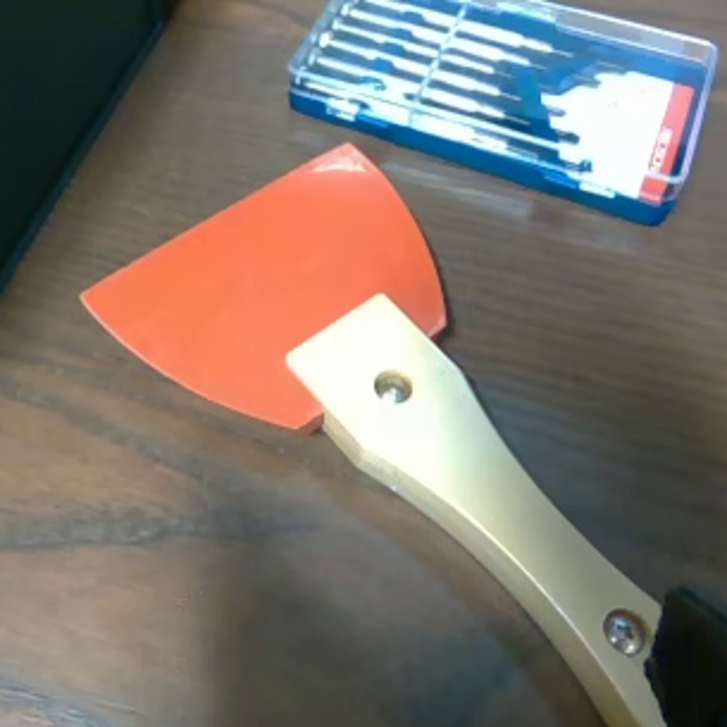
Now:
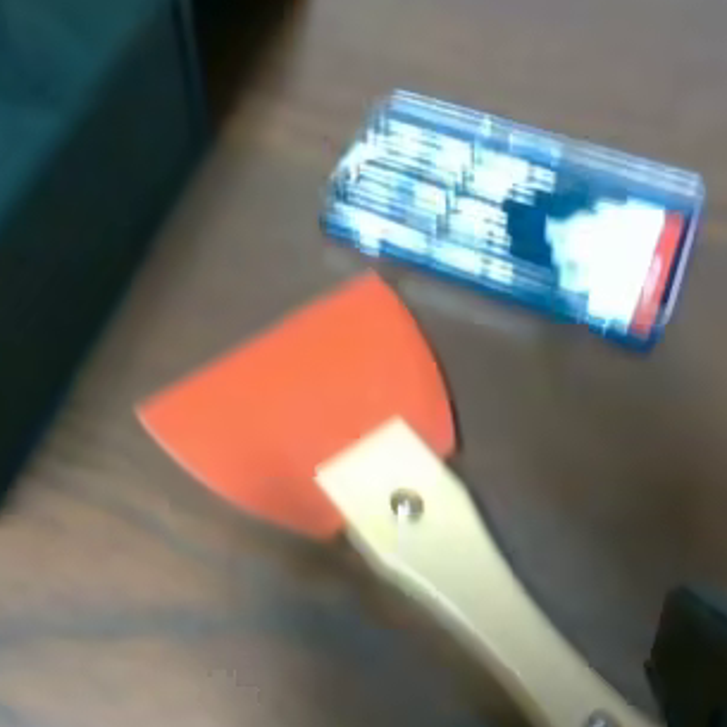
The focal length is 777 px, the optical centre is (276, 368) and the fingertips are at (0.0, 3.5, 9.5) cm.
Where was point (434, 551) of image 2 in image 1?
[424, 438]
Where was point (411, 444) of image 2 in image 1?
[397, 324]
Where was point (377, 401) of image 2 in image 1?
[357, 279]
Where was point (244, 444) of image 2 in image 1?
[204, 329]
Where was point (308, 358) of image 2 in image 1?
[278, 235]
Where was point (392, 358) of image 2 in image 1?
[372, 233]
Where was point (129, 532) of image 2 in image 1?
[75, 432]
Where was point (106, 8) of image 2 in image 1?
out of view
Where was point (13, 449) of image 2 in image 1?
out of view
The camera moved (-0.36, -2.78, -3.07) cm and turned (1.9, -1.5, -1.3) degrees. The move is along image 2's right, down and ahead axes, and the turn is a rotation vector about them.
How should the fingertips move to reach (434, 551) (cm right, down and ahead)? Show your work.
Same point in image 1: (424, 438)
Lens distortion: small
Corrected for the turn = (424, 438) rotated by (-1.9, 1.5, 1.3) degrees = (444, 468)
Shift in y = 468 - 551 = -83 px
Pixels from centre = 468 - 368 = 100 px
Depth = (focal length · move down - pixels from centre · move ahead) / shift = (777 · (-2.78) - 100 · (-3.07)) / (-83) = (-2160.06 - (-307)) / (-83) = -1853.06 / (-83) = 22.3 cm
Right of the camera = (x - centre x) · depth / focal length = (434 - 276) · 22.3 / 777 = 4.5 cm
Down from the camera = (y - centre y) · depth / focal length = (551 - 368) · 22.3 / 777 = 5.3 cm
From the fingertips = (right, down, depth) - fingertips = (4.5, 5.3, 22.3) - (0.0, 3.5, 9.5) = (4.5, 1.8, 12.8) cm
If I closed now, would that point be between the fingertips? no
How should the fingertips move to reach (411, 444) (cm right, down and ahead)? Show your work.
Same point in image 1: (397, 324)
Lens distortion: small
Corrected for the turn = (397, 324) rotated by (-1.9, 1.5, 1.3) degrees = (418, 353)
Shift in y = 353 - 444 = -91 px
Pixels from centre = 353 - 368 = -15 px
Depth = (focal length · move down - pixels from centre · move ahead) / shift = (777 · (-2.78) - (-15) · (-3.07)) / (-91) = (-2160.06 - 46.05) / (-91) = -2206.11 / (-91) = 24.2 cm
Right of the camera = (x - centre x) · depth / focal length = (411 - 276) · 24.2 / 777 = 4.2 cm
Down from the camera = (y - centre y) · depth / focal length = (444 - 368) · 24.2 / 777 = 2.4 cm
From the fingertips = (right, down, depth) - fingertips = (4.2, 2.4, 24.2) - (0.0, 3.5, 9.5) = (4.2, -1.1, 14.7) cm
If I closed now, would that point be between the fingertips? no
